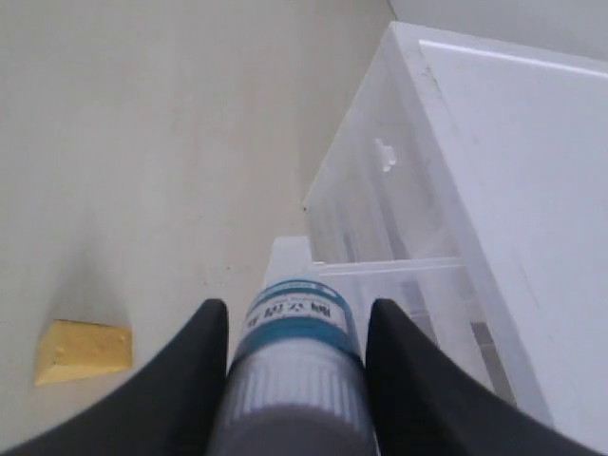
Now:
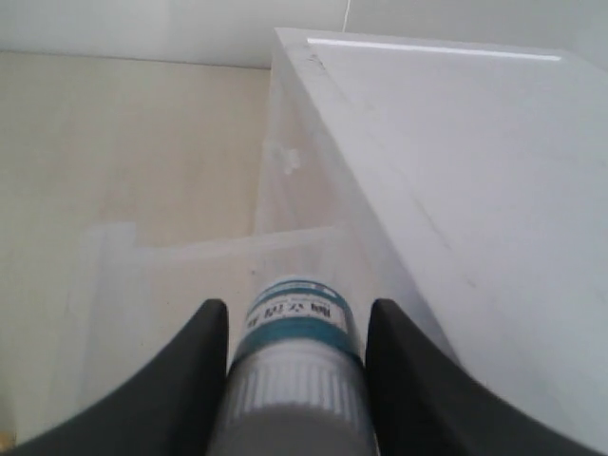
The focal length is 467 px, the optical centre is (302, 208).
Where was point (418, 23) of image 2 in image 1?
out of view
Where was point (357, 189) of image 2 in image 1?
[474, 238]
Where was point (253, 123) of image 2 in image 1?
[303, 40]
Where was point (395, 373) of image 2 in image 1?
on the gripper
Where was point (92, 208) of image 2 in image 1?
[166, 122]
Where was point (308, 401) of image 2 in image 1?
moved
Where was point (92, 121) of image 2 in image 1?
[152, 17]
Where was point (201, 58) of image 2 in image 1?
out of view
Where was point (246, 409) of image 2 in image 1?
moved
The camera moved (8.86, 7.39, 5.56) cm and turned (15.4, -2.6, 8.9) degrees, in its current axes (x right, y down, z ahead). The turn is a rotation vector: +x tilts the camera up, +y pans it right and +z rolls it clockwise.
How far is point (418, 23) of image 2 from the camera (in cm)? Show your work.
Match in image 1: out of view, so can't triangulate
Depth: about 76.9 cm
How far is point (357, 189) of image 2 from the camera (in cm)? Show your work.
Match in image 1: (474, 238)
Lens distortion: small
With the camera's turn undone = (474, 238) rotated by (-15.4, 2.6, -8.9) degrees = (520, 339)
Shift in x = 520 - 357 = 163 px
Pixels from centre = 520 - 302 = 218 px
Depth = (focal length * move right - pixels from centre * move ahead) / shift = (467 * 8.86 - 218 * 5.56) / 163 = (4137.62 - 1212.08) / 163 = 2925.54 / 163 = 17.9 cm
